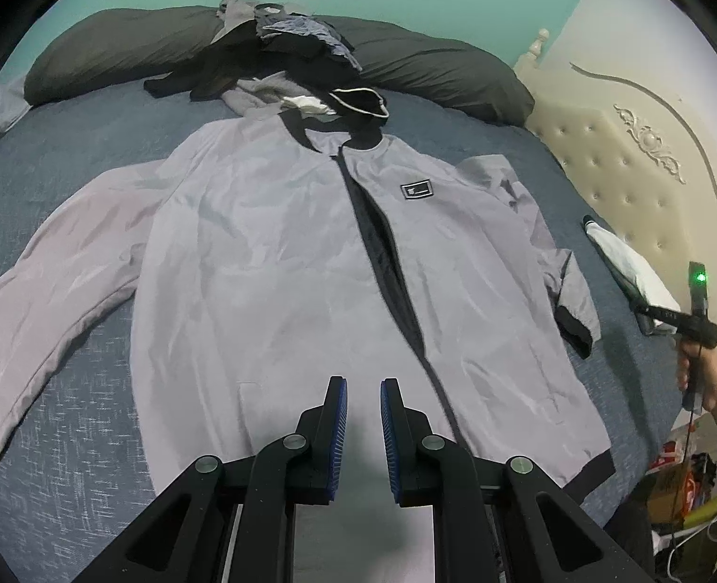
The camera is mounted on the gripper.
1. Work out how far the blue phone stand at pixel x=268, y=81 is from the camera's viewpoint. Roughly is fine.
can't see any blue phone stand
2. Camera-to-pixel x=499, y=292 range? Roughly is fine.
34 cm
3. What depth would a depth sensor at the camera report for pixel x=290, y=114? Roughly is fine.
41 cm
